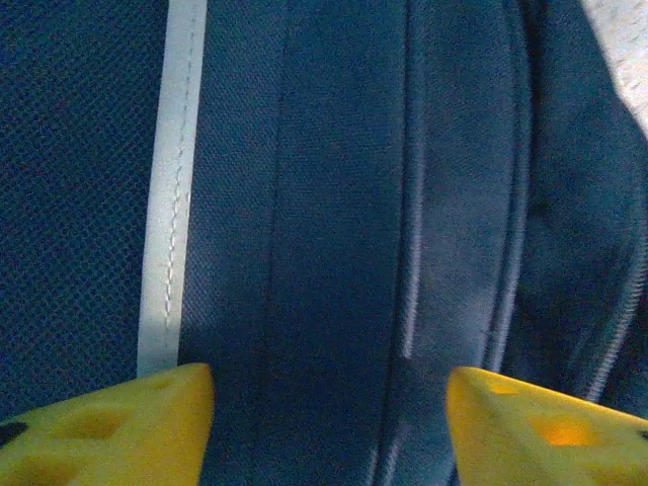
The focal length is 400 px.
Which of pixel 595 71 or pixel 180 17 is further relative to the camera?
pixel 595 71

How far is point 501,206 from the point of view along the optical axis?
0.114 m

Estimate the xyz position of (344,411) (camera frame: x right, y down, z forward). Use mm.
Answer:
(5, 44, 101)

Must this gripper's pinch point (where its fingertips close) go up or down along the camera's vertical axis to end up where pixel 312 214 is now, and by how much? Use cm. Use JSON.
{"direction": "up", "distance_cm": 4.1}

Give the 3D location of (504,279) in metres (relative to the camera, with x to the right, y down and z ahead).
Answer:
(0.053, 0.011, 0.115)

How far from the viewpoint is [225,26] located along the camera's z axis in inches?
3.59

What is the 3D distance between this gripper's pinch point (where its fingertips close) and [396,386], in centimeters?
2.2

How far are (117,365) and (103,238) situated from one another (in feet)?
0.090

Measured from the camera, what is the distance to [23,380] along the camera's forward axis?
7.9 centimetres

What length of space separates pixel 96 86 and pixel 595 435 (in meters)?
0.116

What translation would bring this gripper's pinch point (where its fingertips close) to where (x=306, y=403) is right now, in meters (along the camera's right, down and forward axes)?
(-0.006, 0.006, 0.006)

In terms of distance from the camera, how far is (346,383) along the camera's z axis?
0.101 meters

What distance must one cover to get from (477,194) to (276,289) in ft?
0.206

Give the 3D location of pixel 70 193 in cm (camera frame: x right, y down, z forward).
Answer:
(-5.3, -1.0, 8.2)

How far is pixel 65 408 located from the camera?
0.226ft

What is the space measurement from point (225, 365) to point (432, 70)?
0.093 metres

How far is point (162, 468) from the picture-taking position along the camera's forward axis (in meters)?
0.069

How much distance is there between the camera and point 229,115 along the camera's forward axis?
0.300ft

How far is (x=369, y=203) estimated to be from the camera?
10.0cm

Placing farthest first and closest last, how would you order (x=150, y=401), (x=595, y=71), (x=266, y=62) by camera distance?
(x=595, y=71) → (x=266, y=62) → (x=150, y=401)

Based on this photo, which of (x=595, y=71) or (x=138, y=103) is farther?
(x=595, y=71)

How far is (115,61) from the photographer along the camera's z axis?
3.35 inches

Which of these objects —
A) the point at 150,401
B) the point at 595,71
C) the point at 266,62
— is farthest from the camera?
the point at 595,71

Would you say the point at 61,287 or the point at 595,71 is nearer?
the point at 61,287

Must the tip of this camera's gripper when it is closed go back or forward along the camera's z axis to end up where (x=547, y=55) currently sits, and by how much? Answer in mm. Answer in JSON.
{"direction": "forward", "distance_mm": 25}
